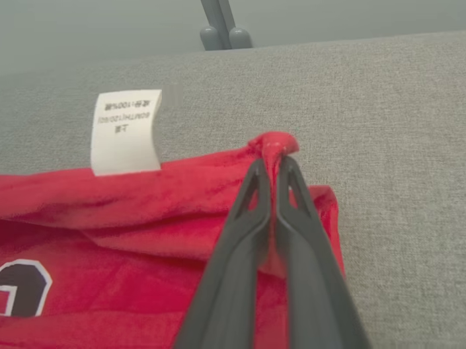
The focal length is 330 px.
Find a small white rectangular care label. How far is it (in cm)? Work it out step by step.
Position in the image: (125, 110)
Edges: (125, 90), (125, 172)
Size in pixels = 172 - 90 = 82 px
Real size ~ 3.0 cm
Depth = focal length * real size / size in pixels = 330 * 3.0 / 82 = 12.1 cm
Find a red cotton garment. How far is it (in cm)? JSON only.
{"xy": [69, 250], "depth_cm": 16.1}
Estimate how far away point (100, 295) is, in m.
0.143
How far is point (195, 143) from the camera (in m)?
0.219
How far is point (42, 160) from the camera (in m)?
0.233
